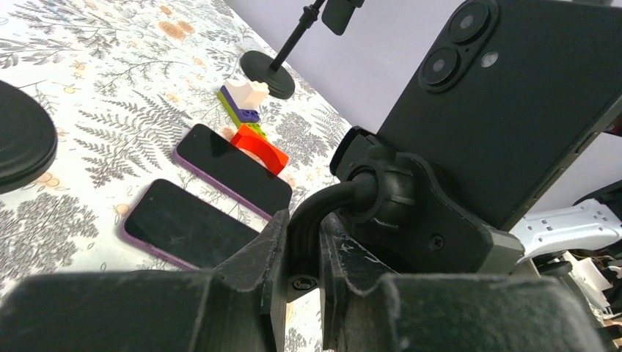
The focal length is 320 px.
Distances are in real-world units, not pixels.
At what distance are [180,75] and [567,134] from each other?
1.463 feet

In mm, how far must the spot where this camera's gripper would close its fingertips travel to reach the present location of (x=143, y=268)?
174

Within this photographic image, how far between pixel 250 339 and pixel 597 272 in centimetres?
152.7

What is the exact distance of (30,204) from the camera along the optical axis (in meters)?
0.226

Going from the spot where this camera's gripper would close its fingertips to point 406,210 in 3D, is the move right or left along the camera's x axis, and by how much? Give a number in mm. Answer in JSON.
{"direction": "right", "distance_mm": 35}

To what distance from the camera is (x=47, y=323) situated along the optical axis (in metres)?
0.030

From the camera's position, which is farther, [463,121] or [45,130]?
[45,130]

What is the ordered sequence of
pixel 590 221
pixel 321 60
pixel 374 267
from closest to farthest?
1. pixel 374 267
2. pixel 590 221
3. pixel 321 60

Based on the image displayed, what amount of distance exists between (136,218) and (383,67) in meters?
0.569

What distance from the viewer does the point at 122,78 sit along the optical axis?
1.174 ft

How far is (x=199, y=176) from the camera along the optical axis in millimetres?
343

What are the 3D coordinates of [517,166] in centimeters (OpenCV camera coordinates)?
(6.4, -0.4, 9.7)

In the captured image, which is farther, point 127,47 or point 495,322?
point 127,47

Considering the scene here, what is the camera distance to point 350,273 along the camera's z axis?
0.076 meters

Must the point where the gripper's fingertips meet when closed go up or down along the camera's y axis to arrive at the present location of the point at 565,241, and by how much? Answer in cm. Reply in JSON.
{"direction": "down", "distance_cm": 6.4}

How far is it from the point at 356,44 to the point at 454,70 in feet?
1.959

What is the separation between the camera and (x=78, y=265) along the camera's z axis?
0.731 feet

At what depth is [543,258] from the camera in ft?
2.489

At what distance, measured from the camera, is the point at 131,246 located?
0.832 feet

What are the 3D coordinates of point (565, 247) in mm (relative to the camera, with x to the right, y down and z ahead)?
(347, 94, 428)

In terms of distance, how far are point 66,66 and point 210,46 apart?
0.248m

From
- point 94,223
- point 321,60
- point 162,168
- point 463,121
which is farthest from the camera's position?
point 321,60

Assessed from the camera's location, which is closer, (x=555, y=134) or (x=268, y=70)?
(x=555, y=134)

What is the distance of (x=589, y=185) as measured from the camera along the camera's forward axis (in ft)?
2.000

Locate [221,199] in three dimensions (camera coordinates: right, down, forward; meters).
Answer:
(-0.099, 0.022, 0.344)

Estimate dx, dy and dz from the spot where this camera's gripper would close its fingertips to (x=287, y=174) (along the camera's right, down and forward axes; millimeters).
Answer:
(-34, -26, 299)

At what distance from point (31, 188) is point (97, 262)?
0.076 meters
